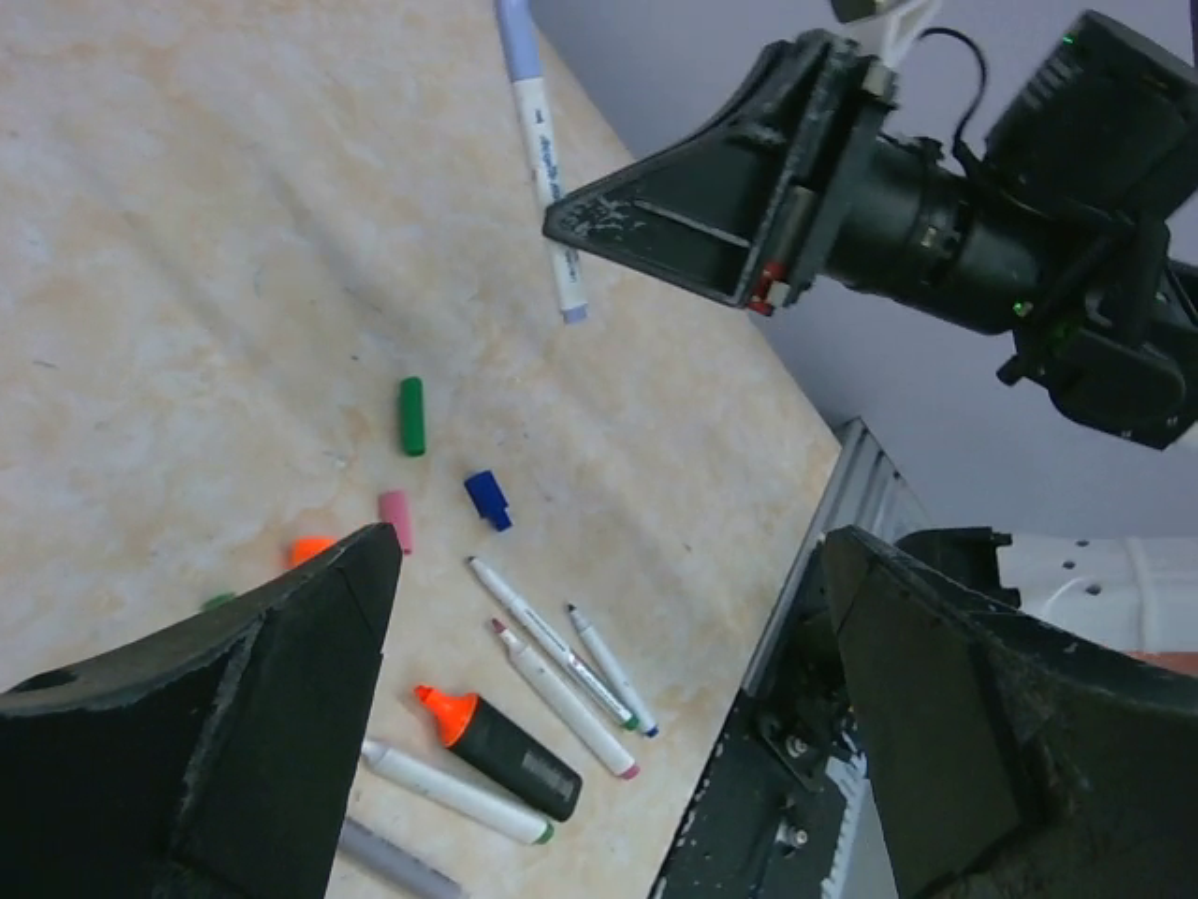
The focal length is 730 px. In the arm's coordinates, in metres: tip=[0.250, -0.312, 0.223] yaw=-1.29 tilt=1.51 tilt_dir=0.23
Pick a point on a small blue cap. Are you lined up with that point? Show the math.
Small blue cap: pixel (526, 36)
Where the gripper would land, going straight down: (277, 742)
Error right in the image: about -0.030 m, ignoring height (the point only appears right of the landing spot because of the viewpoint)
Error up in the image: about 0.200 m
Image right, in the arm's axes = (cos(yaw), sin(yaw)) = (cos(-1.29), sin(-1.29)) = (0.277, -0.961)
Image up, in the arm's axes = (-sin(yaw), cos(yaw)) = (0.961, 0.277)
Move = error right * image right + error up * image up = -0.030 * (0.277, -0.961) + 0.200 * (0.961, 0.277) = (0.184, 0.084) m
Goal = tip + move = (0.250, -0.312) + (0.184, 0.084) = (0.434, -0.228) m
Distance to move = sqrt(0.184^2 + 0.084^2) = 0.202 m
Lined up (within 0.02 m)? 0.202 >= 0.02, so no
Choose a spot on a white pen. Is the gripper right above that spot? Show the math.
White pen: pixel (558, 650)
Where the gripper would land, going straight down: (277, 742)
Error right in the image: about 0.128 m
Error up in the image: about 0.067 m
Image right, in the arm's axes = (cos(yaw), sin(yaw)) = (cos(-1.29), sin(-1.29)) = (0.277, -0.961)
Image up, in the arm's axes = (-sin(yaw), cos(yaw)) = (0.961, 0.277)
Move = error right * image right + error up * image up = 0.128 * (0.277, -0.961) + 0.067 * (0.961, 0.277) = (0.100, -0.104) m
Goal = tip + move = (0.250, -0.312) + (0.100, -0.104) = (0.350, -0.416) m
Distance to move = sqrt(0.100^2 + (-0.104)^2) = 0.144 m
Lined up (within 0.02 m)? 0.144 >= 0.02, so no
